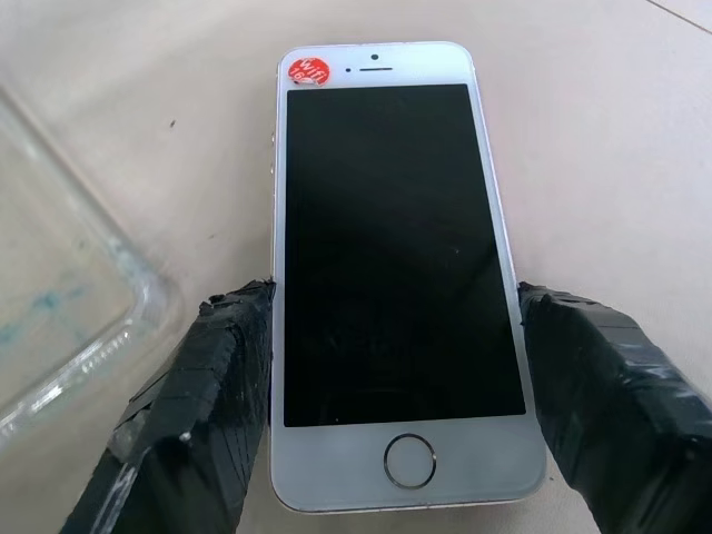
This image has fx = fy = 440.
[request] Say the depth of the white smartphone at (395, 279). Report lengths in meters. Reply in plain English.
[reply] From the viewpoint of this photo, the white smartphone at (395, 279) is 0.097 meters away.
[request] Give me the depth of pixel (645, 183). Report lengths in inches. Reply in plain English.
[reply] The distance between the lens and pixel (645, 183) is 4.6 inches.
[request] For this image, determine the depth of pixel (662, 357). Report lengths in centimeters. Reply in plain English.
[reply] The z-distance from the camera to pixel (662, 357) is 6.3 centimeters.
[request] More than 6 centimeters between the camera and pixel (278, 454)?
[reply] Yes
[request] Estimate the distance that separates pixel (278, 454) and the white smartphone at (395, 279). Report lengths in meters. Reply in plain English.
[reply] Straight-line distance, pixel (278, 454) to the white smartphone at (395, 279): 0.043 meters.
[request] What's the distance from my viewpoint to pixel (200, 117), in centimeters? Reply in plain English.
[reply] Pixel (200, 117) sits 12.8 centimeters from the camera.
